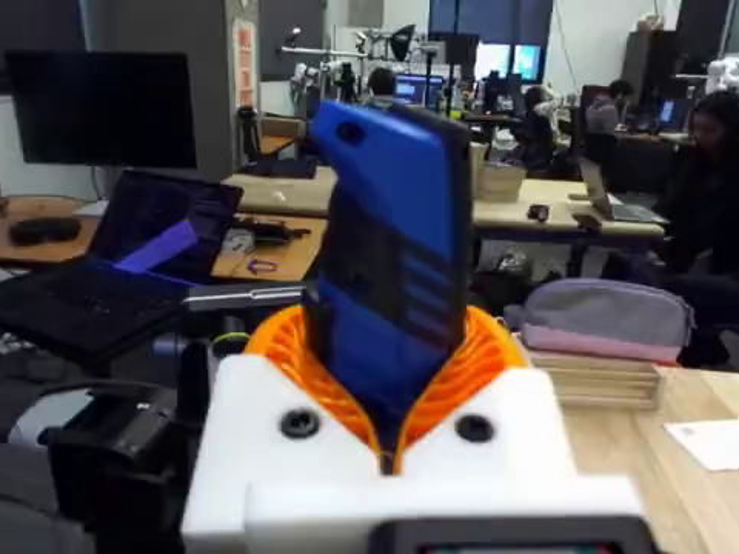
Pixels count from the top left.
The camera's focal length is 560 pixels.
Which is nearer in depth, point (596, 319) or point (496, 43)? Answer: point (596, 319)
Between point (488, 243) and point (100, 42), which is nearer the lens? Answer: point (100, 42)
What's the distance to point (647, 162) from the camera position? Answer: 3.89 m
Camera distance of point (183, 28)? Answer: 2.52 m
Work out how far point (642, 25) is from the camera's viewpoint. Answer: 5.56 m
